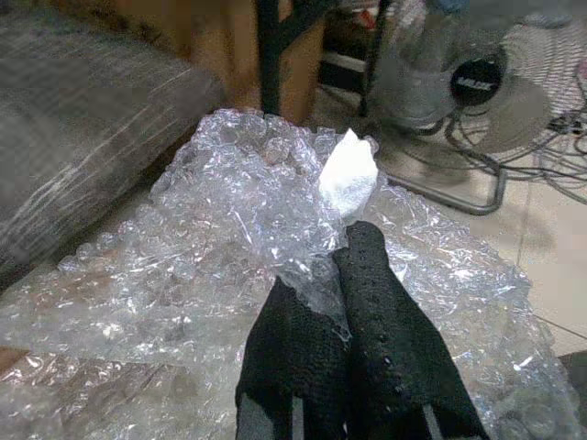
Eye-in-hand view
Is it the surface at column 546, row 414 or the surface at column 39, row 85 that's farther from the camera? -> The surface at column 39, row 85.
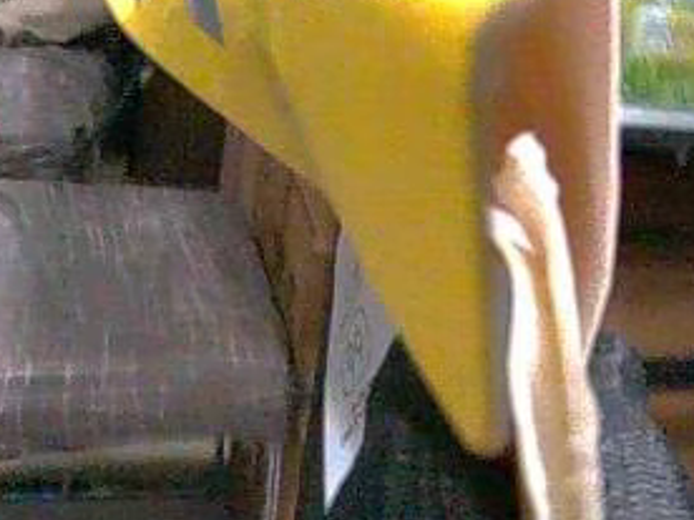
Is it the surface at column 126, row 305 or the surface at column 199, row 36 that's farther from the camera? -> The surface at column 126, row 305.
